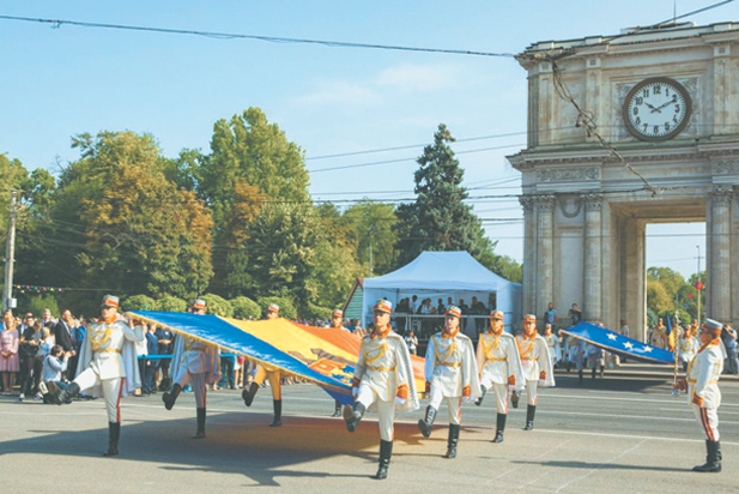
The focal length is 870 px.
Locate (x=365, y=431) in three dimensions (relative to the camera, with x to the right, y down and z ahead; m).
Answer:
(-0.06, 3.26, 15.47)

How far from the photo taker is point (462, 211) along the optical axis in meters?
64.7

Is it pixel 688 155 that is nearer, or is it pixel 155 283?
pixel 688 155

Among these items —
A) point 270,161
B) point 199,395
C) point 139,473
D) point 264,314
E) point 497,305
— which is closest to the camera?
point 139,473

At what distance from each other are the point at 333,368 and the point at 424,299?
85.9 feet

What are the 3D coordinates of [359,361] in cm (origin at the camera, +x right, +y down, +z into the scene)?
(-13, 156, 1191)

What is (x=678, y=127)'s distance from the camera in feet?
137

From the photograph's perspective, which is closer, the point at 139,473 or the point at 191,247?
the point at 139,473

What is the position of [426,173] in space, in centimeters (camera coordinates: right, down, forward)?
(430, -551, 6539)

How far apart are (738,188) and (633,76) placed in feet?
24.4

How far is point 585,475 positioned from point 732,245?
105 feet

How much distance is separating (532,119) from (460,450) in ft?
108

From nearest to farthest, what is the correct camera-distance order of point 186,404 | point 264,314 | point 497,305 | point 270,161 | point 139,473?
1. point 139,473
2. point 186,404
3. point 497,305
4. point 264,314
5. point 270,161

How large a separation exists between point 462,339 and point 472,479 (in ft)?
8.72

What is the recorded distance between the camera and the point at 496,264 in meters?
79.0

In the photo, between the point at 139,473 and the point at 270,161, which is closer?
the point at 139,473

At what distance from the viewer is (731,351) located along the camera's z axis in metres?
36.3

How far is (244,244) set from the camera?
7101 centimetres

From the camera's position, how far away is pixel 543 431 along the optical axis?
1634 cm

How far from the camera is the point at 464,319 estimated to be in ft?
128

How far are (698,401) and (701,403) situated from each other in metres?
0.06

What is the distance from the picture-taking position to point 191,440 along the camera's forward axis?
14.1 metres

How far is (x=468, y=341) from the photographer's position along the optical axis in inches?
517
